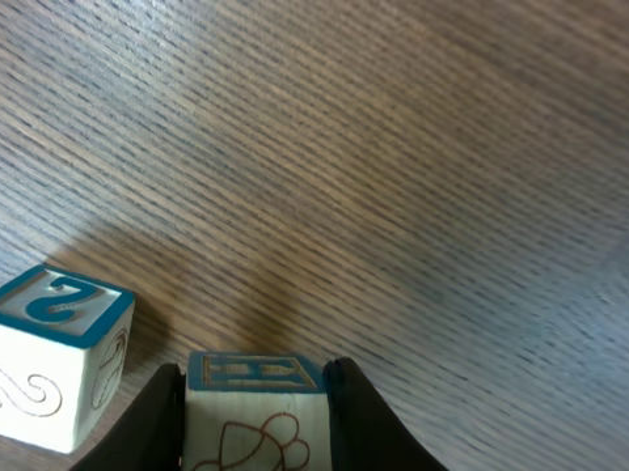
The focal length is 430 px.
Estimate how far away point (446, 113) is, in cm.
9.4
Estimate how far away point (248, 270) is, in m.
0.111
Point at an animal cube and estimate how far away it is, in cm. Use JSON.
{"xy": [43, 332], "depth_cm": 9.1}
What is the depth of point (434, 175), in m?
0.099
